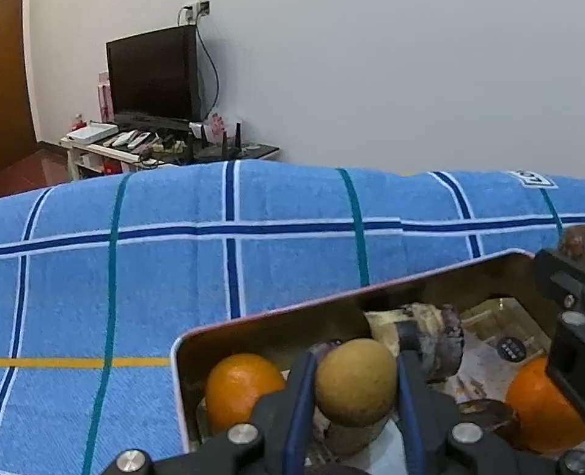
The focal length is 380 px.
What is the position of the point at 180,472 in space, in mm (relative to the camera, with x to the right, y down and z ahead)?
(-28, 51, 70)

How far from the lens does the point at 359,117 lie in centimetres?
126.3

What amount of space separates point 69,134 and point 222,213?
2.287m

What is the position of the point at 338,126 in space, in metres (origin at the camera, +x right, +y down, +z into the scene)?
(0.158, -0.411, 1.327)

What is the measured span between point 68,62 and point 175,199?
3208mm

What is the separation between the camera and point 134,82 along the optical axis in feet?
5.642

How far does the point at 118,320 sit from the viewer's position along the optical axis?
205 millimetres

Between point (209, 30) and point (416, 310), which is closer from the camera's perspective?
point (416, 310)

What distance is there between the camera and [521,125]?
92.9 centimetres

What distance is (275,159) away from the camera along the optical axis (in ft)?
5.111

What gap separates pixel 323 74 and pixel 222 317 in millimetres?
1248

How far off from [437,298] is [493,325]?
0.154 feet

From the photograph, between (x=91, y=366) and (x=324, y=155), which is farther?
(x=324, y=155)

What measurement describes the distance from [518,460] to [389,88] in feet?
4.100

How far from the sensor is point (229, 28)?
142.5 cm

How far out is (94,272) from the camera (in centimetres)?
21.6

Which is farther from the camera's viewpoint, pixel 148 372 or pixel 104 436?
pixel 148 372

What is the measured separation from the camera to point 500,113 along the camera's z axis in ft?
3.137

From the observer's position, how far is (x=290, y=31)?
1.270 meters

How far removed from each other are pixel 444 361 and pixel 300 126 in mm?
1366

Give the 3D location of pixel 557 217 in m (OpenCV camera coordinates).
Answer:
(0.196, -0.019, 0.228)

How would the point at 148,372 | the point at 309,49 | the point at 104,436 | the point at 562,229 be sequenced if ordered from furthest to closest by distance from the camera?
1. the point at 309,49
2. the point at 562,229
3. the point at 148,372
4. the point at 104,436

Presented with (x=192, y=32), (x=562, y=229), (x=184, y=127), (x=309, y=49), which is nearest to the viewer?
(x=562, y=229)
